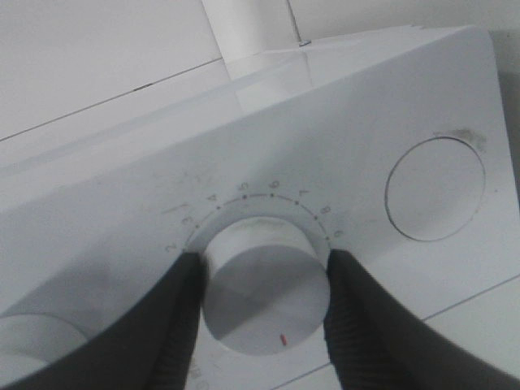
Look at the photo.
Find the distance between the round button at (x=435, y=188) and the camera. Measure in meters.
Estimated at 0.133 m.
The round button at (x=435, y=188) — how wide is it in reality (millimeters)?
I'd estimate 35 mm.
